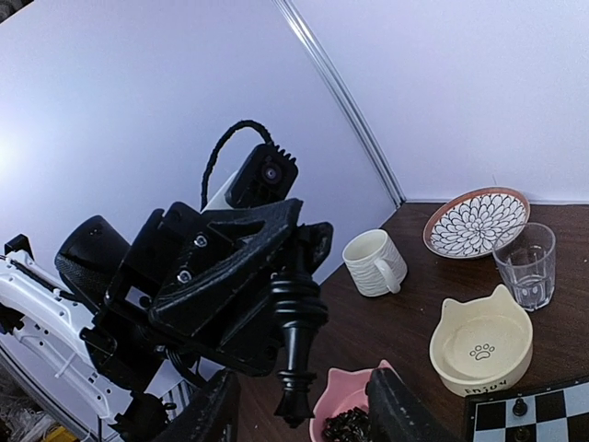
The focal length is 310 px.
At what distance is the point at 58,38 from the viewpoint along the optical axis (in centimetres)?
45.1

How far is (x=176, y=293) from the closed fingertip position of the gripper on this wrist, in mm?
67

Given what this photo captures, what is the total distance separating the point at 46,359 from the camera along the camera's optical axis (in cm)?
30.5

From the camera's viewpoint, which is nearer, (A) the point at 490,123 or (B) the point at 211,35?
(A) the point at 490,123

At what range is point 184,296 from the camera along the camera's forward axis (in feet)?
0.393

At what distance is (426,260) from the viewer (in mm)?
545

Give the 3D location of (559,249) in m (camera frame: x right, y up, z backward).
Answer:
(0.394, -0.046, -0.359)

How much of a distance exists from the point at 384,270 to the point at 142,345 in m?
0.373

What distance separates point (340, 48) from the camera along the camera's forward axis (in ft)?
2.202

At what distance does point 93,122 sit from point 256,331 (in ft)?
1.961

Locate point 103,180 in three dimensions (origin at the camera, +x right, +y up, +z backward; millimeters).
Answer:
(-385, 76, -530)

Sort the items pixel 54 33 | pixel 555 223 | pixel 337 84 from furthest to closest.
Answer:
pixel 337 84 > pixel 54 33 > pixel 555 223

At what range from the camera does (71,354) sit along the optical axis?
1.061 ft

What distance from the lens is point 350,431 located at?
30.6 cm

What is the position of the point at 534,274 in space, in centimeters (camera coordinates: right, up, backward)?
(27.1, -6.5, -28.6)

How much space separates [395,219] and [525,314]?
0.480m

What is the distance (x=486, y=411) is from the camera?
239 mm

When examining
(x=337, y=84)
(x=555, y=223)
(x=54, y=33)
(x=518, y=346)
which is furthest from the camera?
(x=337, y=84)

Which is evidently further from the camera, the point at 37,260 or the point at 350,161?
the point at 350,161

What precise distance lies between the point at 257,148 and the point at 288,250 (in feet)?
0.383

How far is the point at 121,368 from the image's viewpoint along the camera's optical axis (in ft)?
0.711

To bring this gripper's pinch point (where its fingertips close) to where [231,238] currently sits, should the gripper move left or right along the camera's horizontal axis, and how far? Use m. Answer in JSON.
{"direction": "left", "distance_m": 0.035}

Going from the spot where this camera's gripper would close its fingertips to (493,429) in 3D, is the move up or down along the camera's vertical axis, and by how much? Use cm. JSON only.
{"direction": "down", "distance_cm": 15.3}

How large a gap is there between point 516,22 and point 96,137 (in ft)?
2.544

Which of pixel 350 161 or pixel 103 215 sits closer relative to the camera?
pixel 103 215

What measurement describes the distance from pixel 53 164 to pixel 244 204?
0.534 m

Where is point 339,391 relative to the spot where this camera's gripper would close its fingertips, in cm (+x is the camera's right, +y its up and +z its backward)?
(5.1, -17.3, -27.3)
